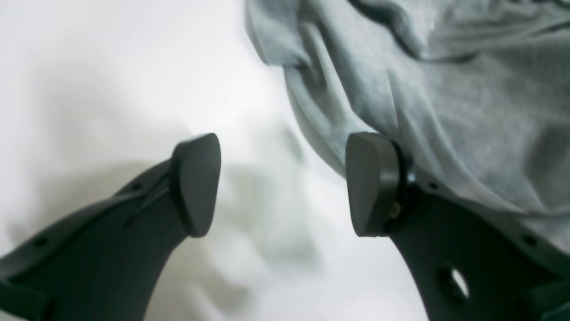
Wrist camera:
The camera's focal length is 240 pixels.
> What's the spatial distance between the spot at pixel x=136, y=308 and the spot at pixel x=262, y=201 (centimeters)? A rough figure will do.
9 centimeters
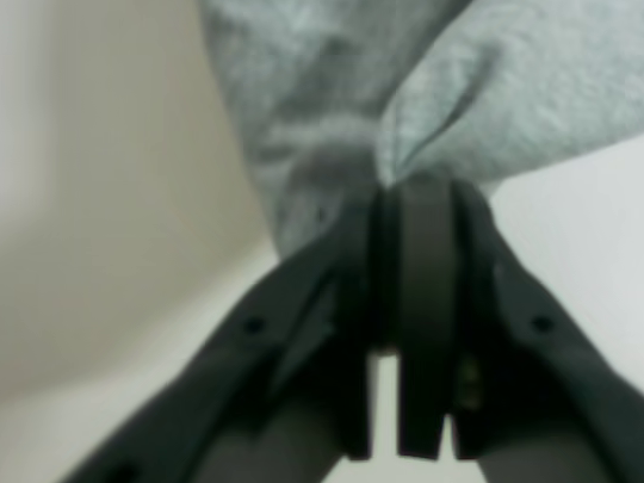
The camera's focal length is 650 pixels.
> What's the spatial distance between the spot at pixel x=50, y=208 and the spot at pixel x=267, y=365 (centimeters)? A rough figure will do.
16 centimeters
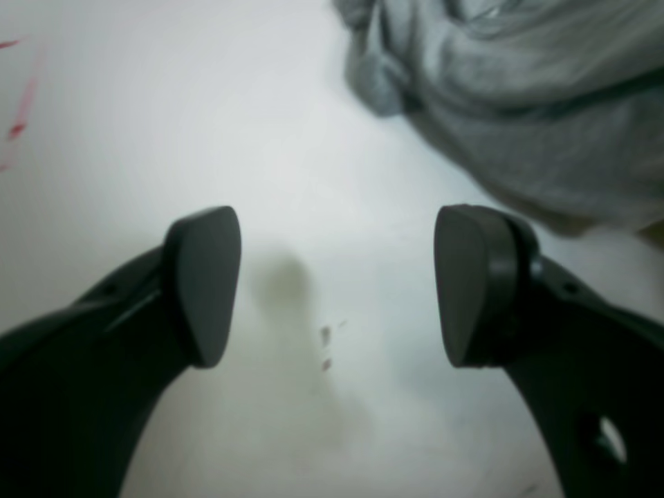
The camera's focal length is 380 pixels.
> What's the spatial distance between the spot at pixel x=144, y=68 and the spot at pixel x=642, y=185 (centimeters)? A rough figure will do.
39 centimeters
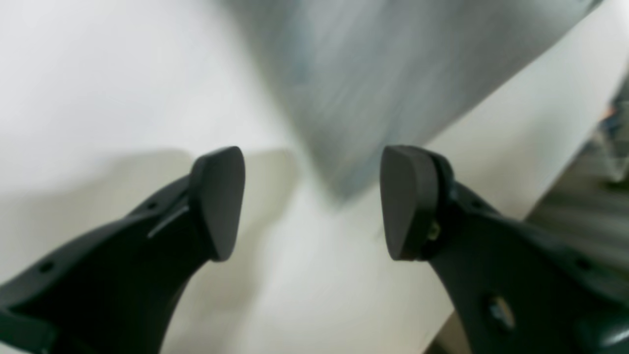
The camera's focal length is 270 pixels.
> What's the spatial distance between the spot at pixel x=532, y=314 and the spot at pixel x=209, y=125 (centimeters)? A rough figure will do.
15 centimeters
